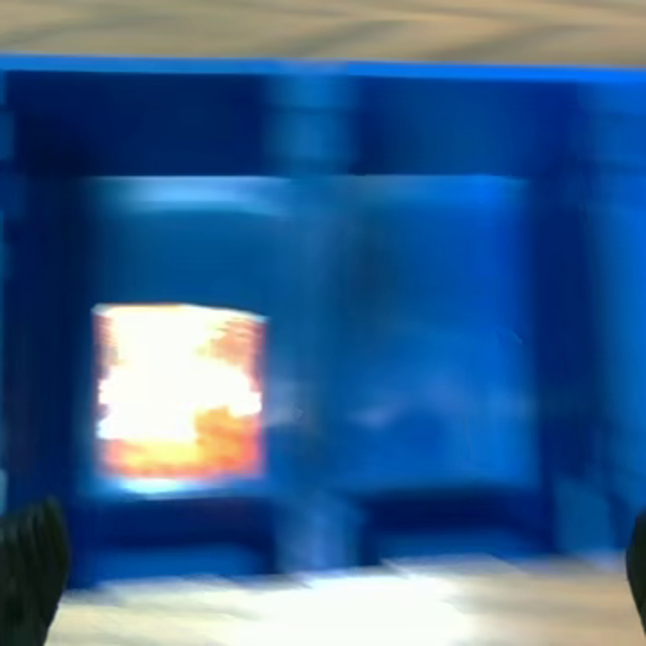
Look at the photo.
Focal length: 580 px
(1) What is the lateral distance, with direction, from the gripper tips to the orange candy at column 182, row 395 (metres)?
Solution: Left 0.067 m.
(2) How far back from the lens is the orange candy at column 182, row 395 (metres)?
Solution: 0.225 m.
